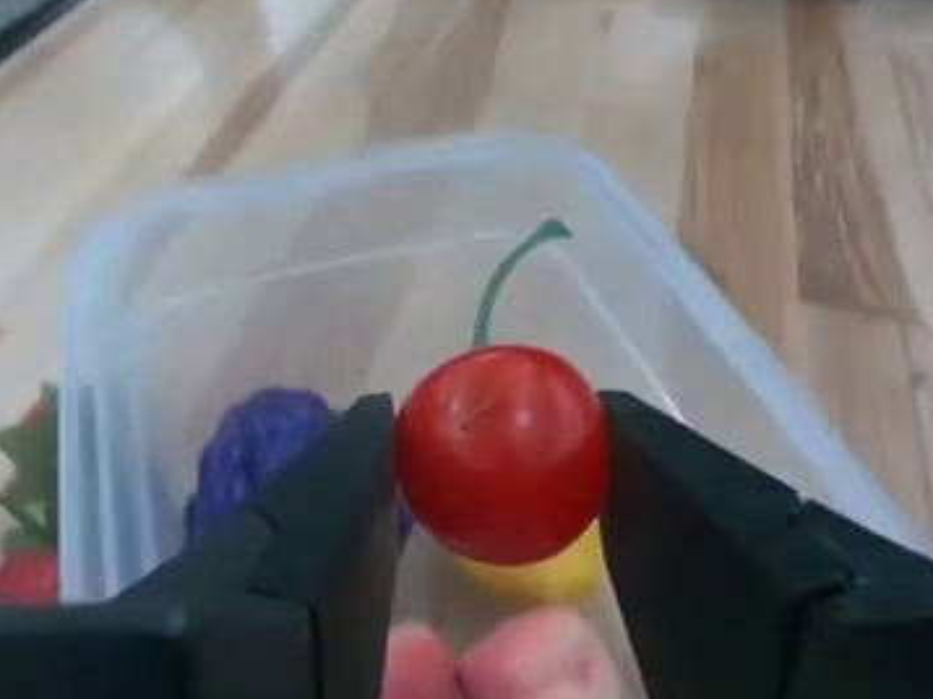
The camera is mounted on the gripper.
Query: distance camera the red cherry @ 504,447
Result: Around 9.3 centimeters.
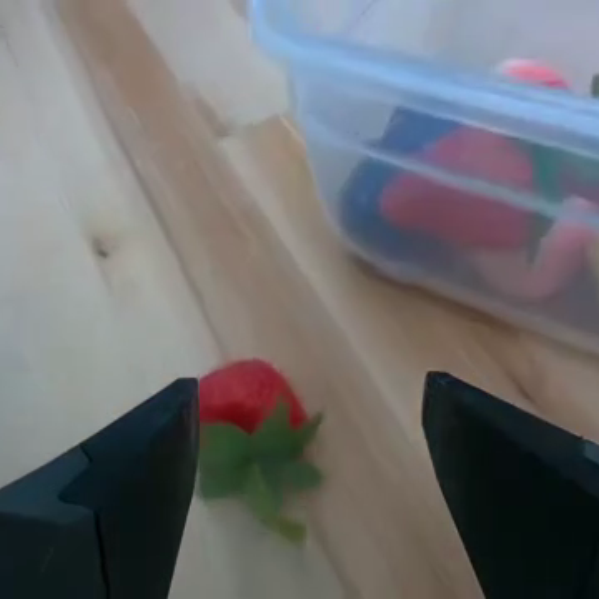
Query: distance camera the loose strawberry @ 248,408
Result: Around 12.0 centimeters.
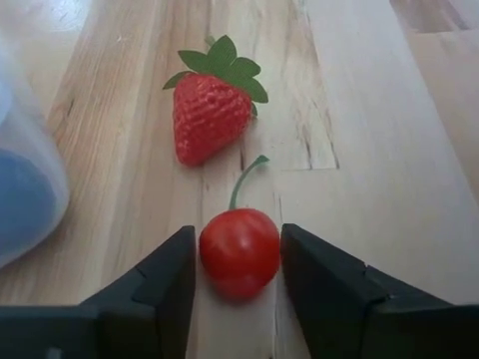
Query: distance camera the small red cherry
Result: Around 9.3 centimeters.
